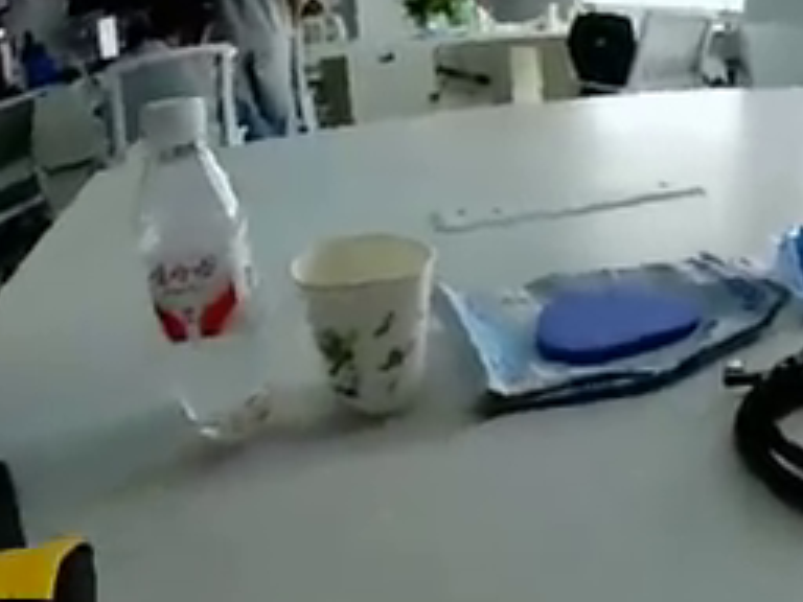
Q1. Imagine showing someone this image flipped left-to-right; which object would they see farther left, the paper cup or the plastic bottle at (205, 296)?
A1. The paper cup

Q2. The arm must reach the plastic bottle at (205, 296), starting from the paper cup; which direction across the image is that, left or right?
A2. Left

